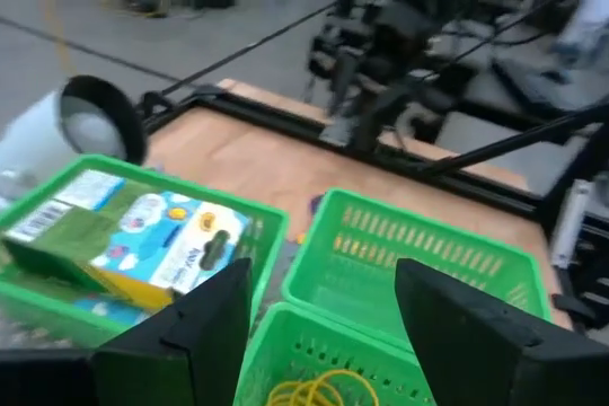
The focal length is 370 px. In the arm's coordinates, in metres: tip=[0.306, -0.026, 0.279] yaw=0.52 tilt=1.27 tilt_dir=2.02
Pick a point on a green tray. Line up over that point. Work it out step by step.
Green tray: at (38, 299)
Where the gripper would land: (276, 389)
Gap right in the image ~ -0.111 m
Gap up in the image ~ 0.029 m
Image right, in the arm's axes = (cos(yaw), sin(yaw)) = (cos(0.52), sin(0.52)) = (0.868, 0.497)
Image up, in the arm's axes = (-sin(yaw), cos(yaw)) = (-0.497, 0.868)
Move = gap right * image right + gap up * image up = -0.111 * (0.868, 0.497) + 0.029 * (-0.497, 0.868) = (-0.111, -0.030) m
Goal = tip + move = (0.306, -0.026) + (-0.111, -0.030) = (0.195, -0.056) m
Length of the move = sqrt((-0.111)**2 + (-0.030)**2) = 0.115 m
Lined up to begin with (within 0.02 m)? 0.115 >= 0.02, so no
